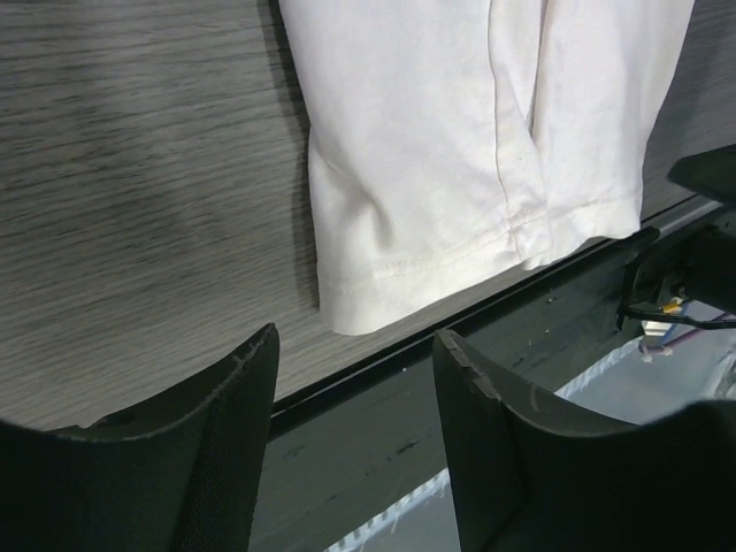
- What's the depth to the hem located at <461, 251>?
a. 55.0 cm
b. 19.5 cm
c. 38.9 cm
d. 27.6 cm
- b
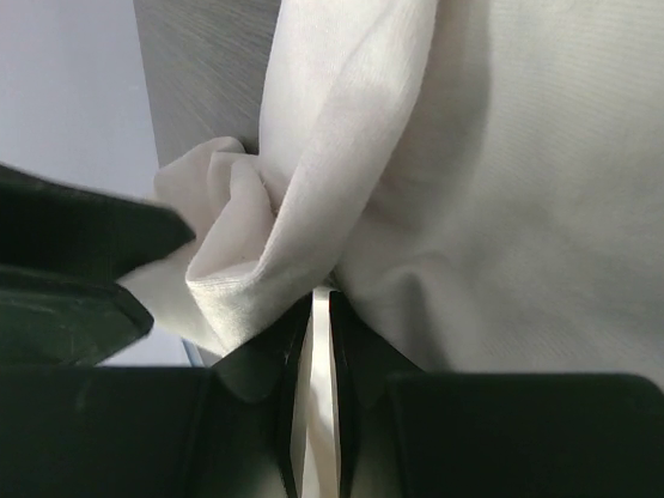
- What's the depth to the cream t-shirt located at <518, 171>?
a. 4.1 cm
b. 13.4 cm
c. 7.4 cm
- c
